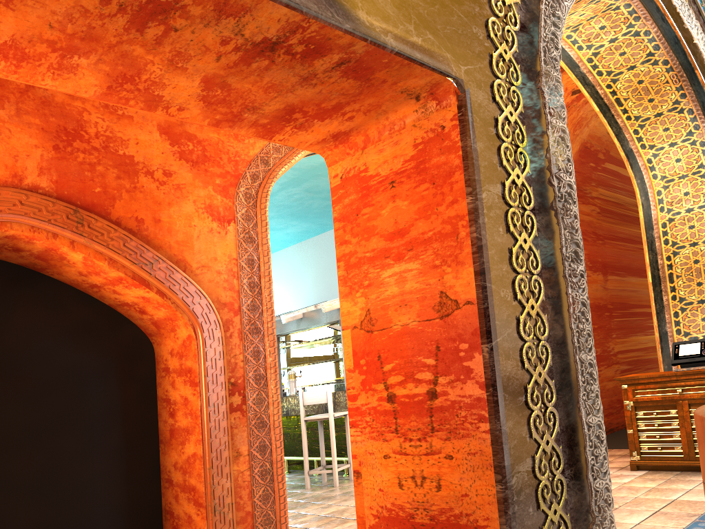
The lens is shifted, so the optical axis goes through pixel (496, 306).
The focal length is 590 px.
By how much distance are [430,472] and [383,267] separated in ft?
3.67

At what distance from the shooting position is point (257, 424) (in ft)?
16.7

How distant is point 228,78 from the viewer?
2553 mm

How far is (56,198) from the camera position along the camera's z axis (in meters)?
4.21

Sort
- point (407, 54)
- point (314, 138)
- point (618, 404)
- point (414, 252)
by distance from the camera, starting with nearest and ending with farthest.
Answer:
point (407, 54)
point (414, 252)
point (314, 138)
point (618, 404)

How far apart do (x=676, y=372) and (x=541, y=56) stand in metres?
4.02

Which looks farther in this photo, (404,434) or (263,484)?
(263,484)

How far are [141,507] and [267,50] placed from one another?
438 cm

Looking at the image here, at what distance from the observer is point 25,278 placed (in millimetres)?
4666

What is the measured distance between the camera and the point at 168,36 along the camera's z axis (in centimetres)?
221

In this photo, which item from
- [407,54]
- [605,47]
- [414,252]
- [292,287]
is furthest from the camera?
[292,287]

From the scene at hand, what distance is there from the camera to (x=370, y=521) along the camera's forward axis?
3.24 m

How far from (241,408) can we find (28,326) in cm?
173

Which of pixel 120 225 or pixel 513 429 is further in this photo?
pixel 120 225

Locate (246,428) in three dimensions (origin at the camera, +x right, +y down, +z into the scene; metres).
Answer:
(-2.11, 1.04, 5.04)

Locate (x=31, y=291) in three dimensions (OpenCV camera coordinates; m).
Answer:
(-3.69, -0.12, 4.68)

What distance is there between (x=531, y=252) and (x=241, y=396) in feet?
10.7

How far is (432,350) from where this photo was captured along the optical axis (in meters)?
2.95

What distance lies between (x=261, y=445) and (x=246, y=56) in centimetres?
363

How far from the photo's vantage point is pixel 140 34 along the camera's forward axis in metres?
2.18

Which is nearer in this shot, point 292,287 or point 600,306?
point 600,306

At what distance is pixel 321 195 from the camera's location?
964cm

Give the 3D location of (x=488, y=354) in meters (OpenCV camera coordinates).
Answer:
(-0.02, 0.22, 2.72)
